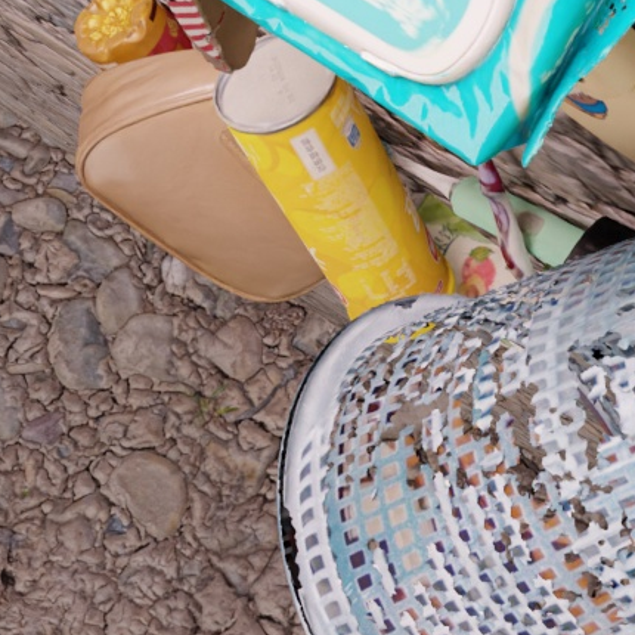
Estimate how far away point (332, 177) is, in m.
0.740
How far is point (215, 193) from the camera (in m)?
0.803
